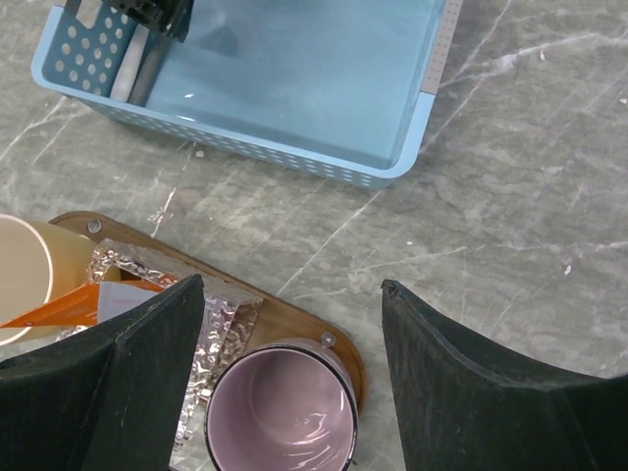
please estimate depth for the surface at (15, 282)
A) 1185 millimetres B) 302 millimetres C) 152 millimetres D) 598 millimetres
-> B)
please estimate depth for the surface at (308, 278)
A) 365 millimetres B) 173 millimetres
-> A)
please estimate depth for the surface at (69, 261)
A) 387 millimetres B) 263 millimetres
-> B)
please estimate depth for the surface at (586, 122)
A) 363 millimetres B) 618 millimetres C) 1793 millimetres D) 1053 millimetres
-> A)
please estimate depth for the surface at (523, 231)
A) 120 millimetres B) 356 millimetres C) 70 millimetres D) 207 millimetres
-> B)
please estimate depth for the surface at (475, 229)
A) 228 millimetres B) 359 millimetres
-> B)
